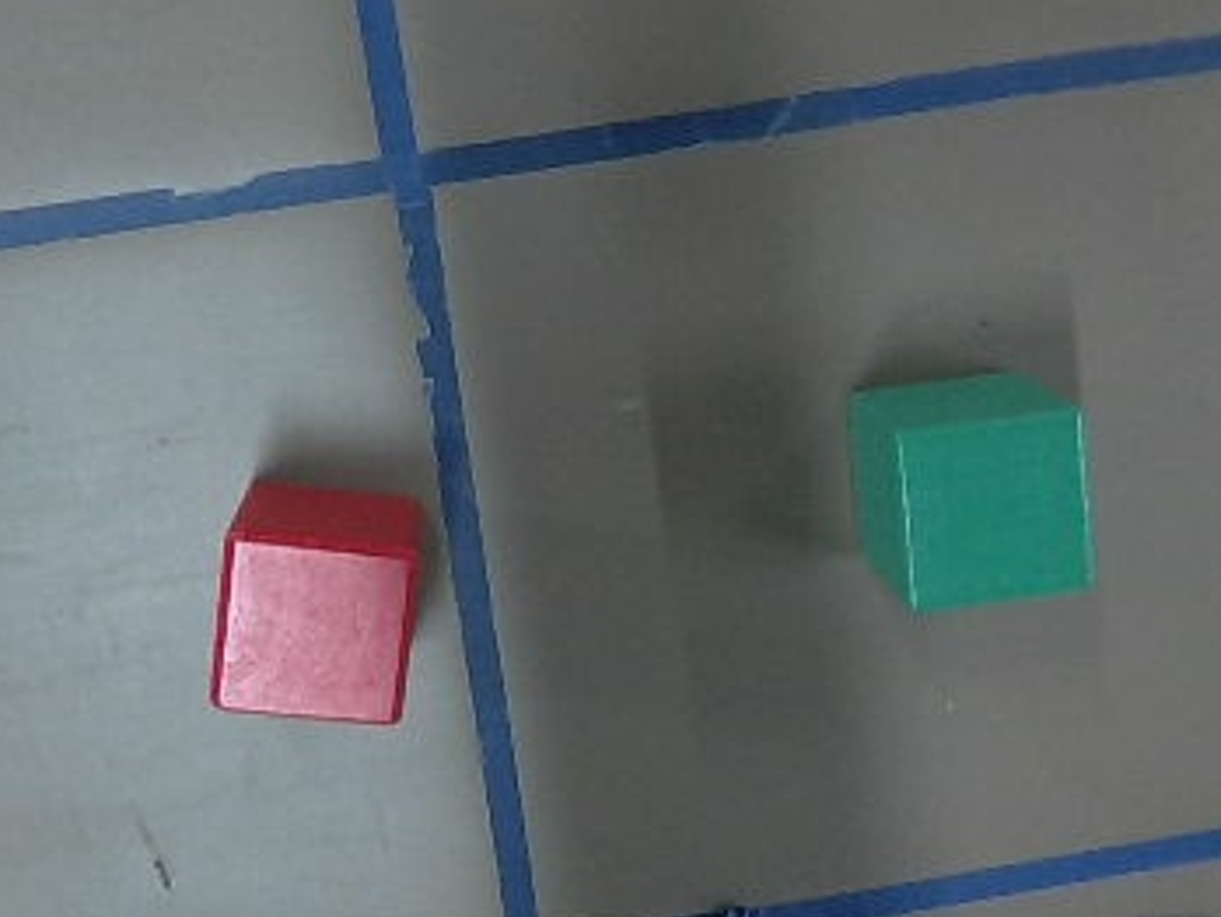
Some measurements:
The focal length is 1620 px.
Input: Give me the width of the red block seen at (323, 561), please.
A. 4.9 centimetres
B. 2.0 centimetres
C. 3.1 centimetres
Output: A
Input: Measured side to side, is the green cube seen at (967, 463) larger than 12 centimetres?
A. Yes
B. No
Output: B
Input: How far would I have to move to get from the red block seen at (323, 561) to the green cube seen at (967, 463) in a straight line?
A. 24.8 centimetres
B. 16.4 centimetres
Output: B
